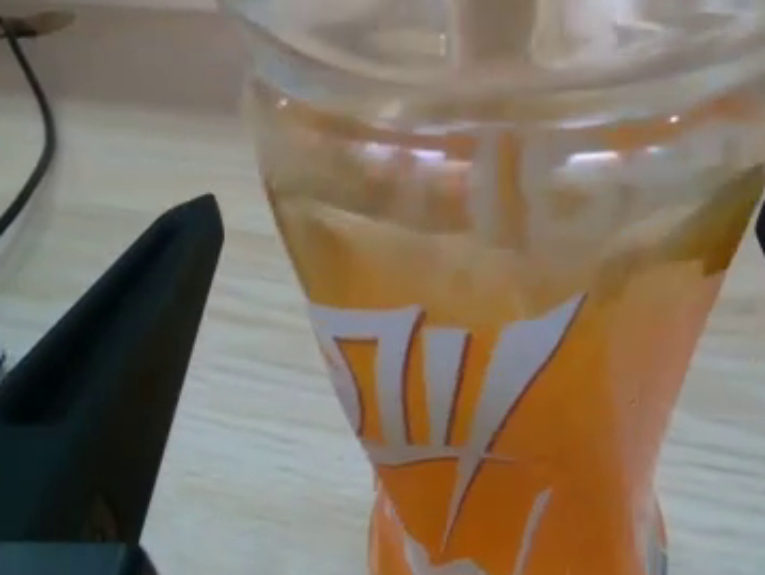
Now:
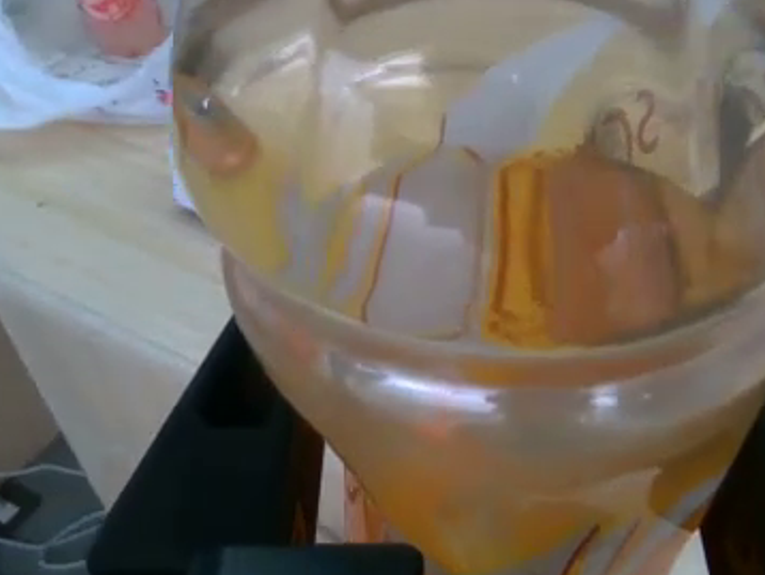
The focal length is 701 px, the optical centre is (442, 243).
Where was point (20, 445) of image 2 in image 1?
out of view
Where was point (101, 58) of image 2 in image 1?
out of view
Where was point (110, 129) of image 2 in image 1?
out of view
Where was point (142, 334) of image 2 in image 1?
out of view
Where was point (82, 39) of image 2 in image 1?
out of view
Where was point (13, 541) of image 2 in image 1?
out of view
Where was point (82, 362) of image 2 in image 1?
out of view
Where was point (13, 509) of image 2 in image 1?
out of view
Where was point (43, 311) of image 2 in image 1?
out of view
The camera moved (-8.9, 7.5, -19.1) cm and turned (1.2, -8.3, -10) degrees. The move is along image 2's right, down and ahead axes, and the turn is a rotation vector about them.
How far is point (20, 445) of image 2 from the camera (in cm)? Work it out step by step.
Same point in image 1: out of view, so can't triangulate
Depth by eye ≈ 130.0 cm
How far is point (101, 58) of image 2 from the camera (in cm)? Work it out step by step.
Same point in image 1: out of view, so can't triangulate
Depth by eye ≈ 57.0 cm
